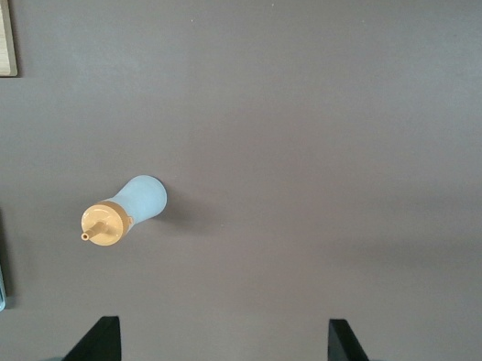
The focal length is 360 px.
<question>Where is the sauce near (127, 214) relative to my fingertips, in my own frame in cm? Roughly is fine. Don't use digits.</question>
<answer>left fourteen centimetres, up one centimetre, forward twenty-eight centimetres</answer>
